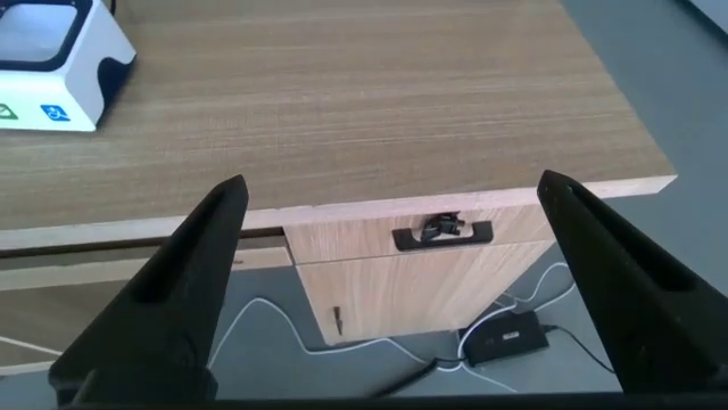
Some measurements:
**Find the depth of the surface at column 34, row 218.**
29.7 centimeters.

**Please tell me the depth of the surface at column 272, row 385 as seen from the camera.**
85.6 centimeters.

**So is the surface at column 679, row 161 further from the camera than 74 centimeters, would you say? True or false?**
True.

